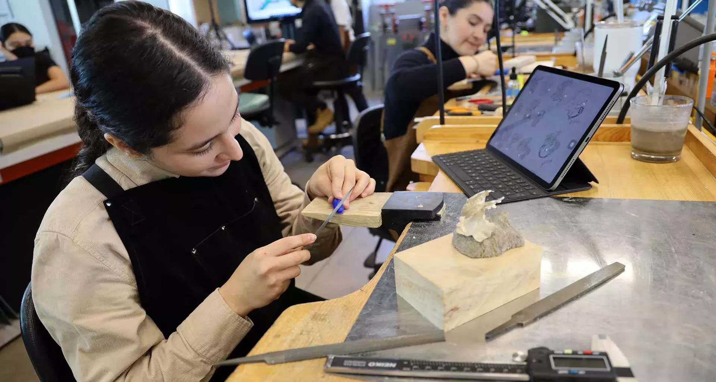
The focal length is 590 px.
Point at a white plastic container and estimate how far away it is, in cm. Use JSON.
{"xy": [618, 46], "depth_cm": 121.2}
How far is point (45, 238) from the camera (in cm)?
65.2
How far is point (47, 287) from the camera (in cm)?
64.2
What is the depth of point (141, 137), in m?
0.673
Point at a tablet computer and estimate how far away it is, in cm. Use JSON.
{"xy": [552, 122], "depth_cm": 84.6}
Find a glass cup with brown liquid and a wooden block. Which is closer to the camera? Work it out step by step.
Glass cup with brown liquid: at (659, 127), depth ≈ 86.2 cm
Wooden block: at (462, 279), depth ≈ 54.8 cm
Depths: 54.8 < 86.2
Closer: wooden block
